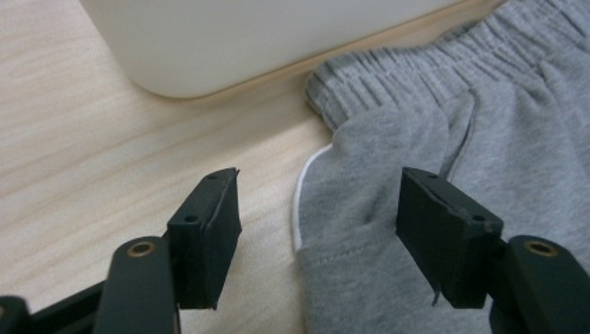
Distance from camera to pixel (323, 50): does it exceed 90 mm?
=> yes
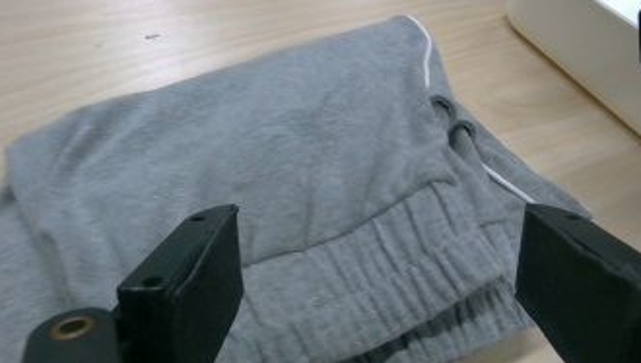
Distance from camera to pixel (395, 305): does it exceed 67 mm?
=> yes
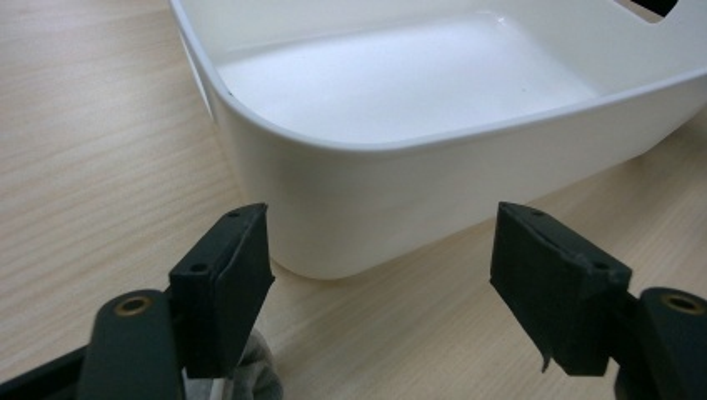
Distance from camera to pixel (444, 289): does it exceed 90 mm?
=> yes
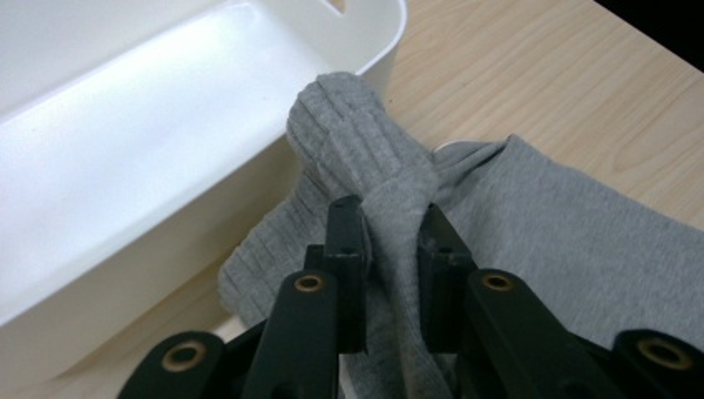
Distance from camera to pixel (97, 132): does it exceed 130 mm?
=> yes
